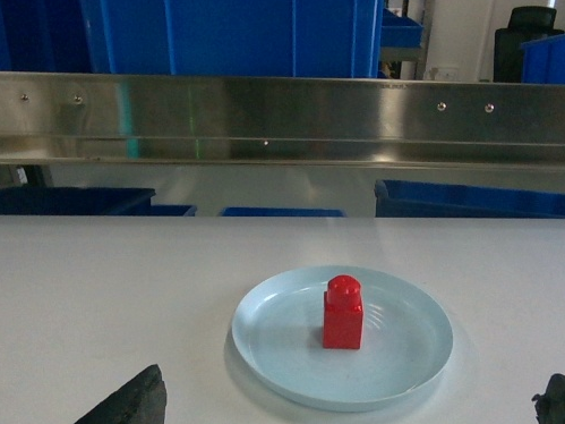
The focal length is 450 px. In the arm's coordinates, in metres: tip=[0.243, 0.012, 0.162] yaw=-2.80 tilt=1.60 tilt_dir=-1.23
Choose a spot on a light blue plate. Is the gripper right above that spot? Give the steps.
Light blue plate: pixel (282, 352)
Going straight down, the gripper lands: below the image
Gap right in the image ≈ -0.031 m
Gap up in the image ≈ 0.216 m
Image right, in the arm's axes = (cos(yaw), sin(yaw)) = (cos(-2.80), sin(-2.80)) = (-0.942, -0.335)
Image up, in the arm's axes = (-sin(yaw), cos(yaw)) = (0.335, -0.942)
Move = gap right · image right + gap up · image up = -0.031 · (-0.942, -0.335) + 0.216 · (0.335, -0.942) = (0.102, -0.193) m
Target = tip + move = (0.243, 0.012) + (0.102, -0.193) = (0.345, -0.181) m
Length of the move = √(0.102² + (-0.193)²) = 0.218 m
Lined up (within 0.02 m)? 0.218 ≥ 0.02, so no
